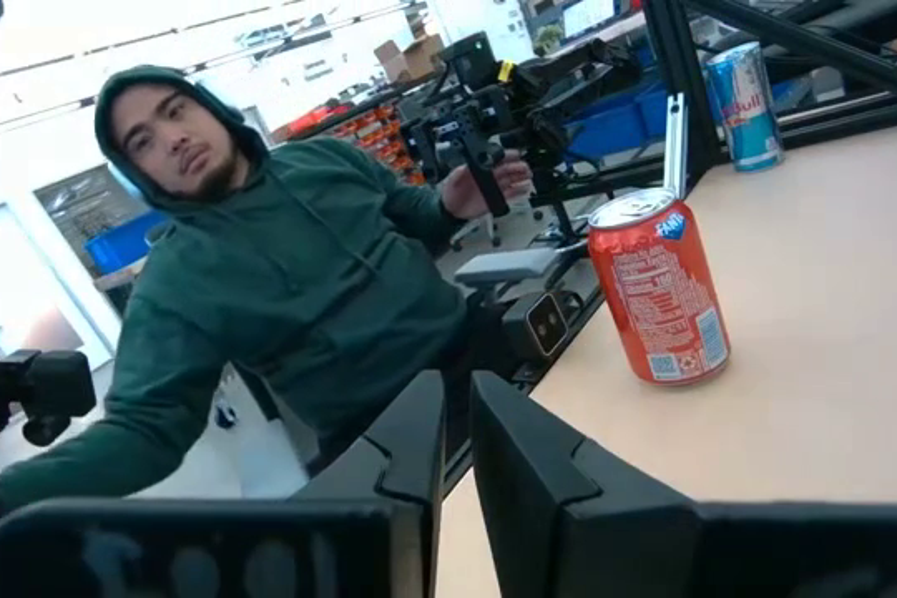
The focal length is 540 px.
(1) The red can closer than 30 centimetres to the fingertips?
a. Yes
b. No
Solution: a. Yes
